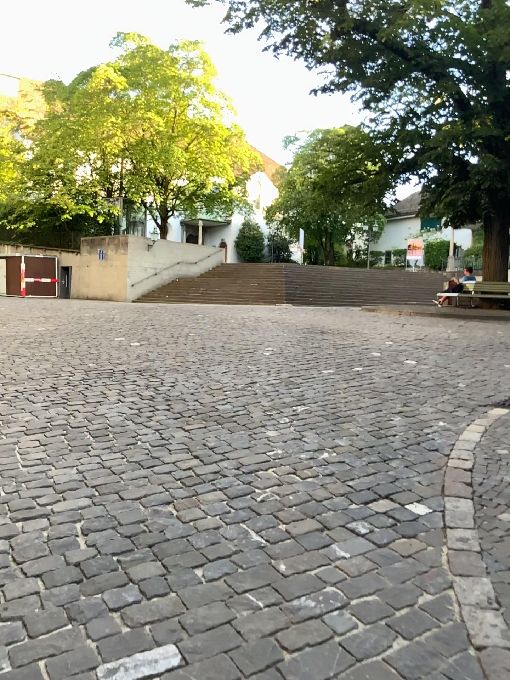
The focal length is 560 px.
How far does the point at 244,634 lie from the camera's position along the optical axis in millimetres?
2006

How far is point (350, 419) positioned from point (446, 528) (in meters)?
1.84

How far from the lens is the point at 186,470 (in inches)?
138

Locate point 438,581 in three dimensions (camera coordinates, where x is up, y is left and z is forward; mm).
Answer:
(-1055, -781, 2387)

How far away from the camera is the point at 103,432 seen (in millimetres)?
4156

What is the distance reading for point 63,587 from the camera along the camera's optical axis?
7.41 feet

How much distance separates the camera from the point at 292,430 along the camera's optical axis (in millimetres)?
4355

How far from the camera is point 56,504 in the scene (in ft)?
9.73

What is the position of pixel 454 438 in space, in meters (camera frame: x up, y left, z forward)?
(-0.79, -1.50, 4.21)

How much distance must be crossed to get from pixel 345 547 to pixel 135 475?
137 cm

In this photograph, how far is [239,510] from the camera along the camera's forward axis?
9.87 ft

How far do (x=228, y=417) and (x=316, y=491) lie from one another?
1.51 m

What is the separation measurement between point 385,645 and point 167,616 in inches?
31.3

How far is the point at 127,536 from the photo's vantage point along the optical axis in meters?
2.67

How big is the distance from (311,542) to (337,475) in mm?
857

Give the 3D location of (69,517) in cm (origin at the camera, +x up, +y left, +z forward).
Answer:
(-93, 93, 283)

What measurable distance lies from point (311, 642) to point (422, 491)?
1.53 meters

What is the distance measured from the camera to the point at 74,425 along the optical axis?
4309 millimetres
